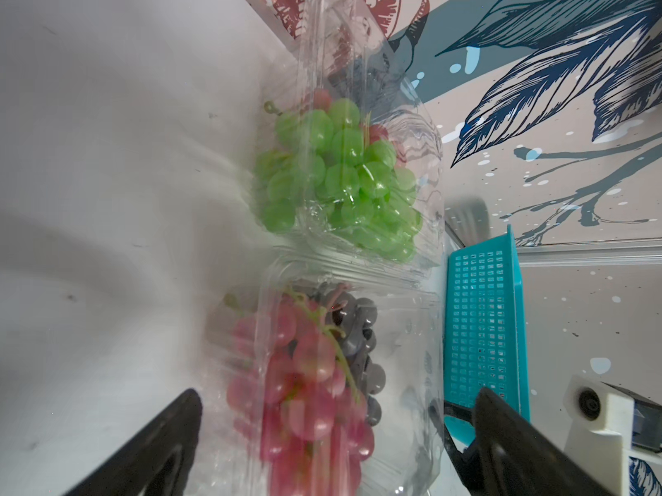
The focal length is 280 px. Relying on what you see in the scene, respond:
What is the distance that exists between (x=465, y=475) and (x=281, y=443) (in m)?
0.237

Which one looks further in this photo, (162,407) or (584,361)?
(584,361)

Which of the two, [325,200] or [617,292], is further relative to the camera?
[617,292]

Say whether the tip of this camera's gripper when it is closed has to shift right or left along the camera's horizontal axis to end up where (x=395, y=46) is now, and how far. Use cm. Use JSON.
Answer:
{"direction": "right", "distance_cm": 5.6}

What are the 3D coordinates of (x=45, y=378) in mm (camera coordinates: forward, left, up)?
(96, 96, -41)

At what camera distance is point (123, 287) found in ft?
0.376

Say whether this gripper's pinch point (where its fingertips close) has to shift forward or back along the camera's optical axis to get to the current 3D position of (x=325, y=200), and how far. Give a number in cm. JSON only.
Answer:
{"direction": "forward", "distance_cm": 3.8}

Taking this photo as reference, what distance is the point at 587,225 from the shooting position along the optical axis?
54.5 cm

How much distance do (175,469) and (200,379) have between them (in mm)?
57

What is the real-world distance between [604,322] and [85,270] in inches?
32.82

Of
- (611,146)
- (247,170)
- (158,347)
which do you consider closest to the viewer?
(158,347)

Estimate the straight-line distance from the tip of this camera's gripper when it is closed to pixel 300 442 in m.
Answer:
0.030

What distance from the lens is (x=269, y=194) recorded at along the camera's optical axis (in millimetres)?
154

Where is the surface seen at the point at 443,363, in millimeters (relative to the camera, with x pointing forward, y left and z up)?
(453, -183, -175)

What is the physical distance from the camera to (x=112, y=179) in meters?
0.113

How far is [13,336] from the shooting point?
91mm

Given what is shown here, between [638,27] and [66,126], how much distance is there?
0.383 metres

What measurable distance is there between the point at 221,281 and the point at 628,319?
0.792 m

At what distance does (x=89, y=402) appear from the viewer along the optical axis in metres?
0.105

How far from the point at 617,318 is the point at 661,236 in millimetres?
173

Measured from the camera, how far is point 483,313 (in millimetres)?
436

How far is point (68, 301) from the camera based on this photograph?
10.1 cm

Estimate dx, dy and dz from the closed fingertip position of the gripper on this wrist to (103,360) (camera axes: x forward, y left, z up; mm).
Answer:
(13, 89, 8)

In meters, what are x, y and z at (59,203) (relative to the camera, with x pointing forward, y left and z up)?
(0.101, 0.097, 0.015)

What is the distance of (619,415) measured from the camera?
0.193 meters

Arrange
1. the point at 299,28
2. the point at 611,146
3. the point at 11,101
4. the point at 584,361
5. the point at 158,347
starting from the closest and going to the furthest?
the point at 11,101
the point at 158,347
the point at 299,28
the point at 611,146
the point at 584,361

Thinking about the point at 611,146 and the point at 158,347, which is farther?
the point at 611,146
